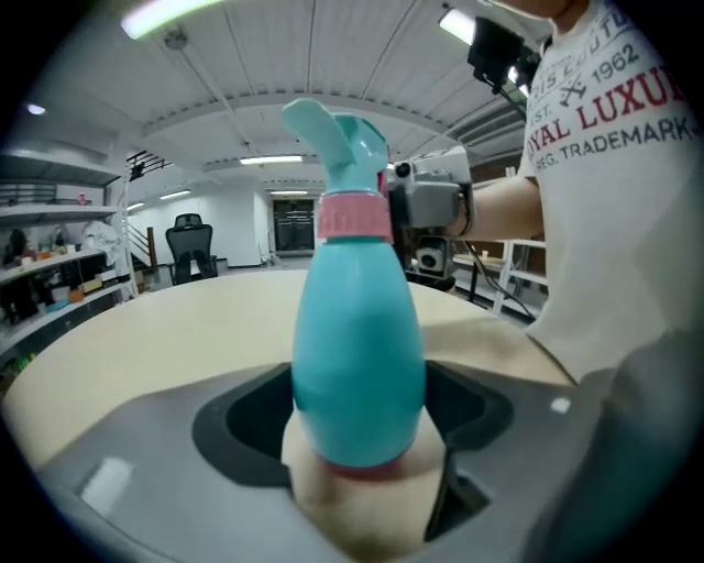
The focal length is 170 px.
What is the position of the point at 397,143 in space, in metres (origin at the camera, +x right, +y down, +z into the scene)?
(0.834, -2.798, 2.751)

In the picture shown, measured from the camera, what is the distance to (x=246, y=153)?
269.9 centimetres

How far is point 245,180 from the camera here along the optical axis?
389.5 cm

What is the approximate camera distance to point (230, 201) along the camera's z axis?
394.3 centimetres

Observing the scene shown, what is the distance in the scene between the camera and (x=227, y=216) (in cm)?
403.3

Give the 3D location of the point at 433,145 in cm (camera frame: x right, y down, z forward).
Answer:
(155.3, -272.4, 260.6)

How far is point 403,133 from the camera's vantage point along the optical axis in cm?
238.0

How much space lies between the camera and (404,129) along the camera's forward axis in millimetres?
2238

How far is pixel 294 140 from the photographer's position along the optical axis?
2561 mm

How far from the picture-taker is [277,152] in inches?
115.21

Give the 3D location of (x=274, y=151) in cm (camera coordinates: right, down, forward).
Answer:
(-178.8, -284.0, 285.9)

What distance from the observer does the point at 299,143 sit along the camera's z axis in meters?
2.701
